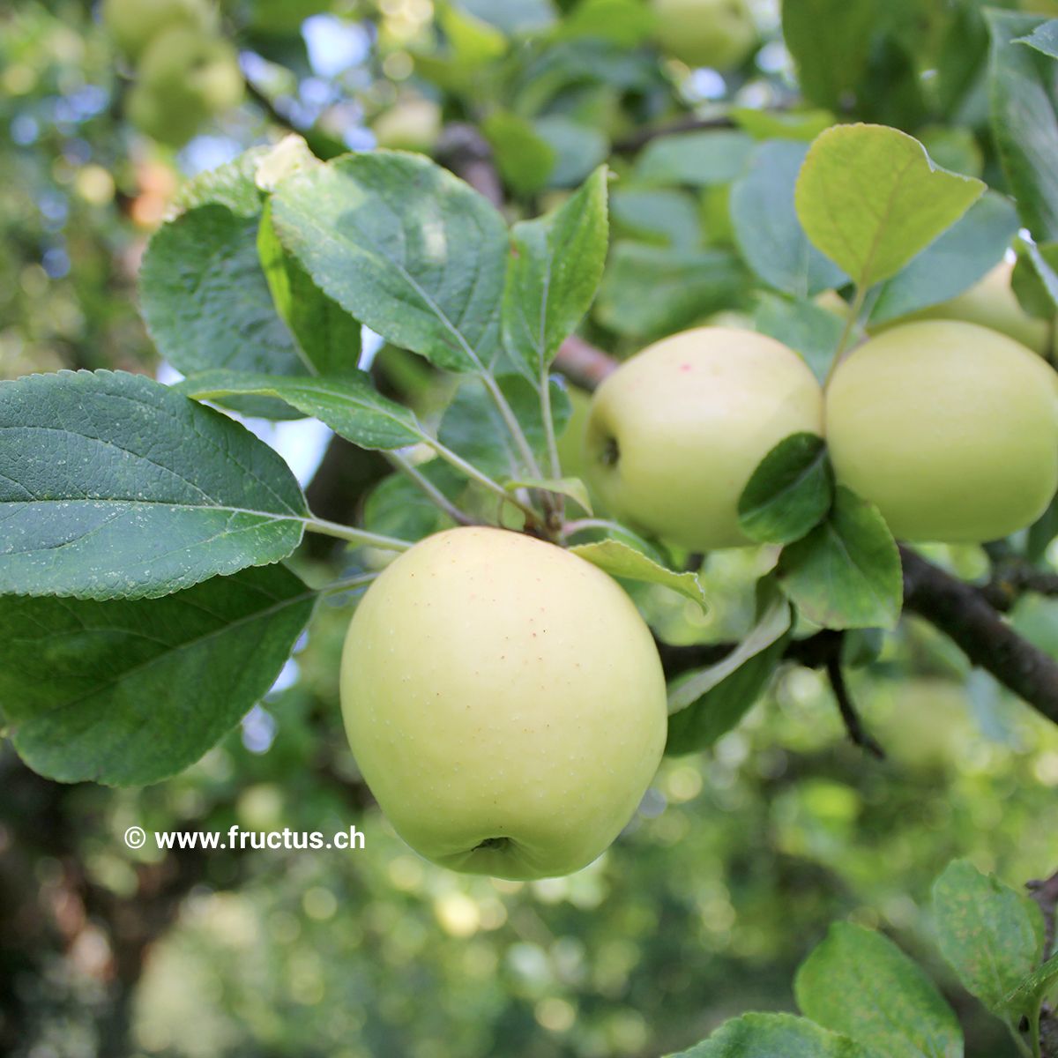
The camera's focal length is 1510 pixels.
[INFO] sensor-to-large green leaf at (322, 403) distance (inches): 12
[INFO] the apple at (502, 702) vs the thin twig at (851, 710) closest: apple
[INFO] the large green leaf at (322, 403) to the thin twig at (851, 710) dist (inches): 7
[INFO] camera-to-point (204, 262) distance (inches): 14
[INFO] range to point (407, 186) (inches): 14
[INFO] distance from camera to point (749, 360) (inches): 14
